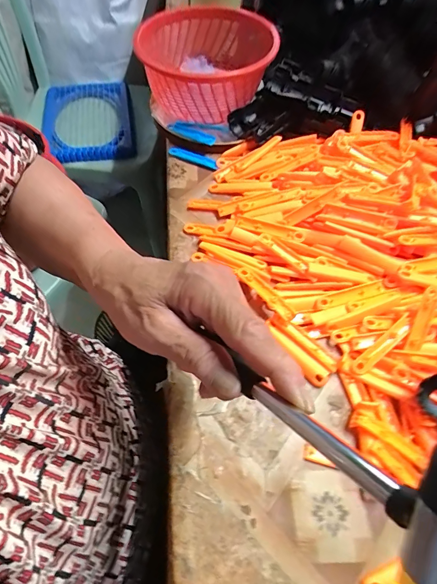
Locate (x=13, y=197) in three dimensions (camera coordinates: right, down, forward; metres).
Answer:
(-0.184, -0.080, 0.295)

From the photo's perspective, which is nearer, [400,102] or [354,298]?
[354,298]

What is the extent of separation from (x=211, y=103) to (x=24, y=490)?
46.6 cm

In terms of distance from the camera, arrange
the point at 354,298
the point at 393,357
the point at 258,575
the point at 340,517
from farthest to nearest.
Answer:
the point at 354,298, the point at 393,357, the point at 340,517, the point at 258,575

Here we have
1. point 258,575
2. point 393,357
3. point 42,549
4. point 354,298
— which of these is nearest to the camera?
point 42,549

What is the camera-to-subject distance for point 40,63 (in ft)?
3.458

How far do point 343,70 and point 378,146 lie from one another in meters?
0.116

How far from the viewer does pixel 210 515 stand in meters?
0.240

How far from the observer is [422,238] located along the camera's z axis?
1.286 ft

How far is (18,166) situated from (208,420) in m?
0.272

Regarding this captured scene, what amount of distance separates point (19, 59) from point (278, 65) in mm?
844

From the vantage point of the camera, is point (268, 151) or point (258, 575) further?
point (268, 151)

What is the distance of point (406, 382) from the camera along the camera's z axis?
31.3cm

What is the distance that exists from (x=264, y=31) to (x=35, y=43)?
35.19 inches

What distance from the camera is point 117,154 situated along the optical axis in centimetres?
94.1

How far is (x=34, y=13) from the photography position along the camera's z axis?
1.010 metres

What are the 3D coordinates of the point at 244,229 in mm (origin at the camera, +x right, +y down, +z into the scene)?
(25, -63, 400)

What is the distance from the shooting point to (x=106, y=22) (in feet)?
3.374

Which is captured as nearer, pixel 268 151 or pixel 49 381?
pixel 49 381

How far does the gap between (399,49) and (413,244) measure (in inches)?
10.99

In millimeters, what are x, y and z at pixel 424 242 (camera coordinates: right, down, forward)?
(212, -44, 393)

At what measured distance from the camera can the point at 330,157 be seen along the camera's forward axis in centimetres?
45.2

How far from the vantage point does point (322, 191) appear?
0.411 metres
